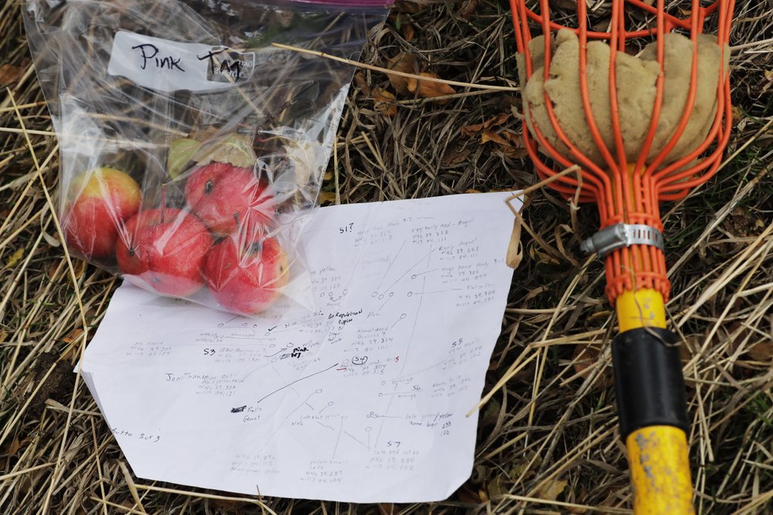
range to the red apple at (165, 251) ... 28 in
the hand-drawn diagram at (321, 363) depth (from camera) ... 27 in
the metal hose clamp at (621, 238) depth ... 22 in
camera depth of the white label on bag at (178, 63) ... 30 in
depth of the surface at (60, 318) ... 29 in
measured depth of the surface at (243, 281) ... 27 in
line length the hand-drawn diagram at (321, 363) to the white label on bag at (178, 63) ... 10 in
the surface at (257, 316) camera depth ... 28 in
